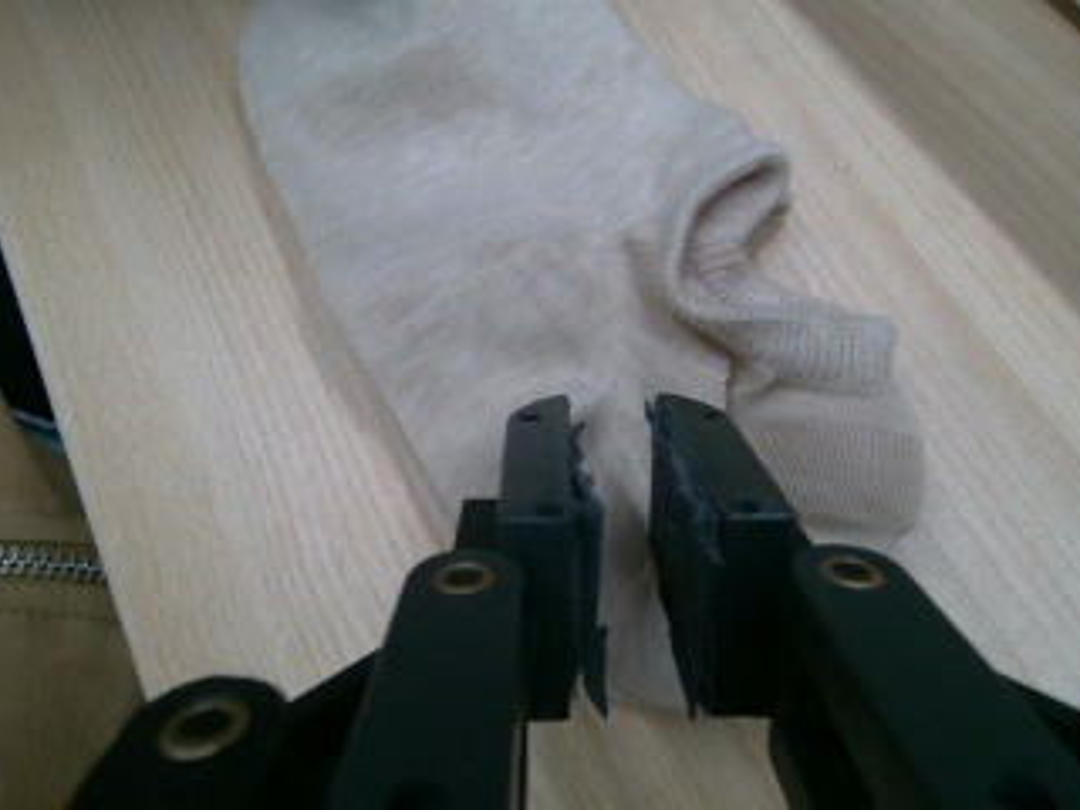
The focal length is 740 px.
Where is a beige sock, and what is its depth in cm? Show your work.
Position in the image: (531, 204)
Opposite edges: (389, 402), (779, 153)
Apparent size = sqrt((779 - 389)^2 + (402 - 153)^2) = 463 px
Physical size ≈ 8.5 cm
Distance = focal length * physical size / apparent size = 740 * 8.5 / 463 = 13.6 cm
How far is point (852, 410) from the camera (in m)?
0.10
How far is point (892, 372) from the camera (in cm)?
13.2
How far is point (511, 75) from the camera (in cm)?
16.1
